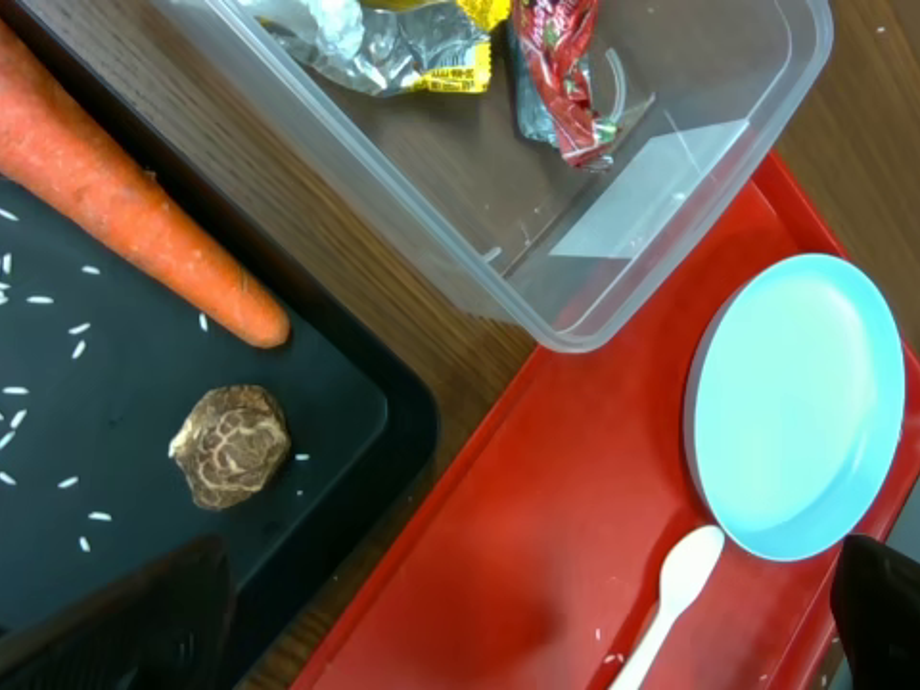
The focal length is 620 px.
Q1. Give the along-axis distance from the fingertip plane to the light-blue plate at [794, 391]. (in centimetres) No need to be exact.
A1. 27 centimetres.

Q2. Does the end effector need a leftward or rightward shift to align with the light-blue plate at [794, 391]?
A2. Right.

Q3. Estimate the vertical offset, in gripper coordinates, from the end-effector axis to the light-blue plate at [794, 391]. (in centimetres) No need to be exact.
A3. Down by 13 centimetres.

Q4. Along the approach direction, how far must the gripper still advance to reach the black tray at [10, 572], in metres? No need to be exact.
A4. 0.09 metres.

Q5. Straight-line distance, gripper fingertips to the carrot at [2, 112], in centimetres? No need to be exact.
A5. 20 centimetres.

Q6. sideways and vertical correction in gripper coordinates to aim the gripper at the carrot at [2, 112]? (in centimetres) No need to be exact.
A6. You'd move 15 centimetres left and 5 centimetres up.

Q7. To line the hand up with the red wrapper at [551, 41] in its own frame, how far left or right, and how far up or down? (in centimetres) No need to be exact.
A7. Right by 1 centimetre, up by 7 centimetres.

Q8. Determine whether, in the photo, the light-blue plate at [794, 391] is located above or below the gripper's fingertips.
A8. In the photo, the light-blue plate at [794, 391] is above the gripper's fingertips.

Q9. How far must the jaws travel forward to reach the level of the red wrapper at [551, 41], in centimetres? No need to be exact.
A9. 24 centimetres.

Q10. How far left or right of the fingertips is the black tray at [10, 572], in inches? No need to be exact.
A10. Left by 7 inches.

